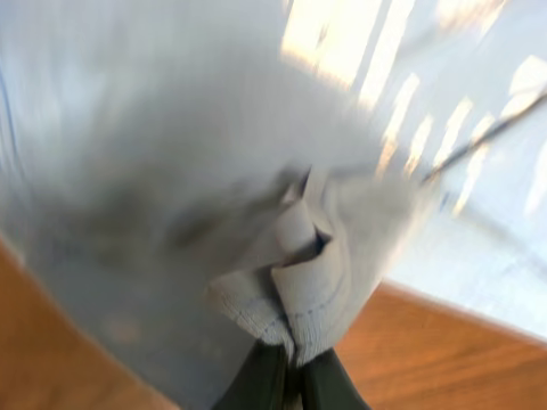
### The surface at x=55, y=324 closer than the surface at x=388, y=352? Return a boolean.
true

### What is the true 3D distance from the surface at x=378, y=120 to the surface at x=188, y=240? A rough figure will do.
around 140 mm

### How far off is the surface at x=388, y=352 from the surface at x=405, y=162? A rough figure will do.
around 137 mm

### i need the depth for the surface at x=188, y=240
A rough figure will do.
around 227 mm

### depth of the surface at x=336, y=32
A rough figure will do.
around 219 mm

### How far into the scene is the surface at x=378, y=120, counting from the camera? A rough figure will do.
around 231 mm

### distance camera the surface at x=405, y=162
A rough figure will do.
around 239 mm

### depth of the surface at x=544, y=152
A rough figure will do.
around 254 mm

